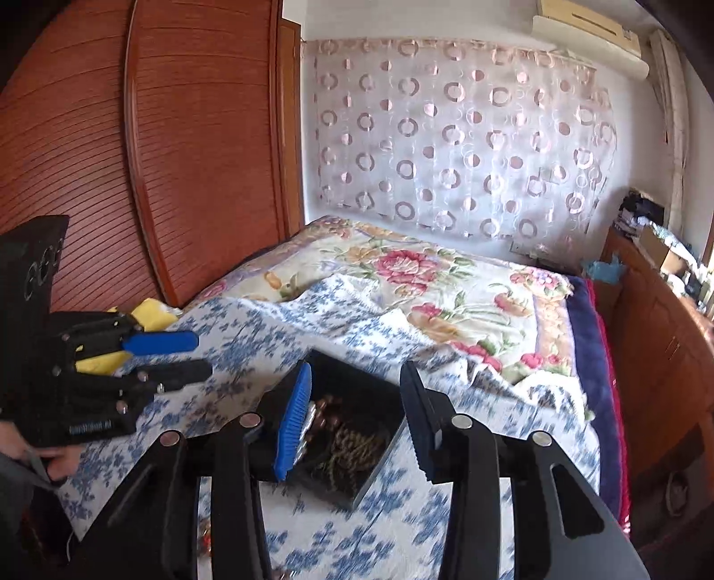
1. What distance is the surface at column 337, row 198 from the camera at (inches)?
86.4 in
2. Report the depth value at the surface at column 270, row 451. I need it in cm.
6.9 cm
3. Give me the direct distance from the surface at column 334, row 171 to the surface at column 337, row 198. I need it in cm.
23.8 cm
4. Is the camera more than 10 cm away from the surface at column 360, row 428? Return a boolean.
true
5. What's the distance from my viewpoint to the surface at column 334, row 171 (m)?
2.064 m
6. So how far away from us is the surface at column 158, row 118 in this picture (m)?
0.563 m
